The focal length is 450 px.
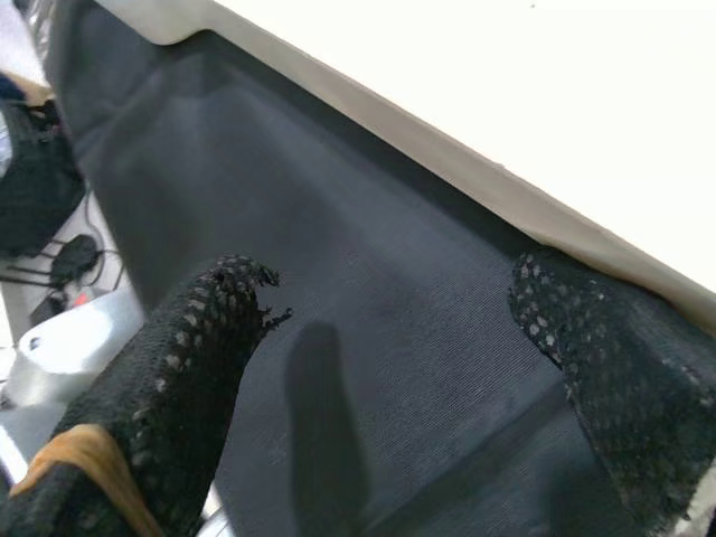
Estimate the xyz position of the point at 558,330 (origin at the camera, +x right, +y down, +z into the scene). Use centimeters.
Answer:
(3.5, 1.1, 7.9)

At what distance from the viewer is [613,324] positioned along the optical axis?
0.07m

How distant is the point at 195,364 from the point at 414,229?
85mm

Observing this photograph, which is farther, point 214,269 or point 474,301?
point 474,301

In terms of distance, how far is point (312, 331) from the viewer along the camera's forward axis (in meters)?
0.14

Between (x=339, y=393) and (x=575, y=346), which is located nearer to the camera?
(x=575, y=346)

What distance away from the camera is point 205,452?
0.07m

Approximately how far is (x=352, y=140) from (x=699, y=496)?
0.388 ft

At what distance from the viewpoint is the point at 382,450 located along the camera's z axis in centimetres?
11.7

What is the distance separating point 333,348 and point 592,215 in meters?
0.08

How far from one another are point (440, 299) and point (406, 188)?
0.03m

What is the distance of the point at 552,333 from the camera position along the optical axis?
8.1 cm

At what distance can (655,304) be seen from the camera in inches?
2.57

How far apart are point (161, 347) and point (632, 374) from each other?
65mm

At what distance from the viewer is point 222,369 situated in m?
0.07

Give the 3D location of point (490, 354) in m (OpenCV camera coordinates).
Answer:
(0.033, 0.022, 0.113)

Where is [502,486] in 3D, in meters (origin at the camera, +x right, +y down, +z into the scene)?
(0.033, 0.050, 0.103)

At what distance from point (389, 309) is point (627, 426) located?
2.93 inches

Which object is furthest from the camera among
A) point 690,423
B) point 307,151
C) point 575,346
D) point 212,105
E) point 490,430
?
point 212,105

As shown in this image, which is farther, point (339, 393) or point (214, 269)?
point (339, 393)

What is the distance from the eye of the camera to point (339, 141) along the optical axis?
0.479ft

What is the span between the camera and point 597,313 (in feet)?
0.23

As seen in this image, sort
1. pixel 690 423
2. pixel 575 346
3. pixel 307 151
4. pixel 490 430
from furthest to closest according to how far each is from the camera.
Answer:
pixel 307 151 → pixel 490 430 → pixel 575 346 → pixel 690 423
